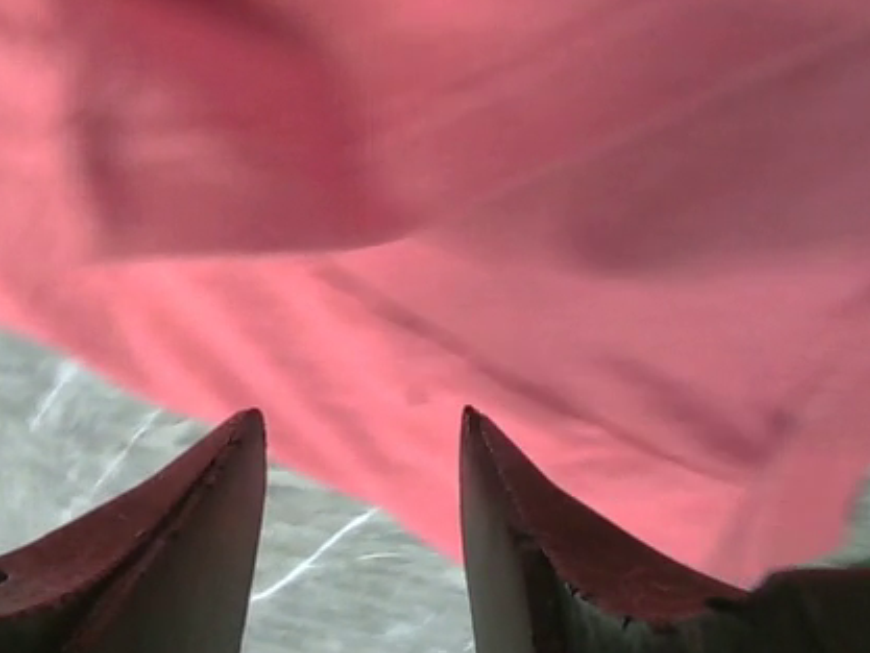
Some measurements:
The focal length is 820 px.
In the left-right direction, the cloth at (x=624, y=140) is displaced from the claw by 0.05 metres right.
In the pointing direction, the distance still to close between the jaws and the cloth at (x=624, y=140) is 0.05 metres.
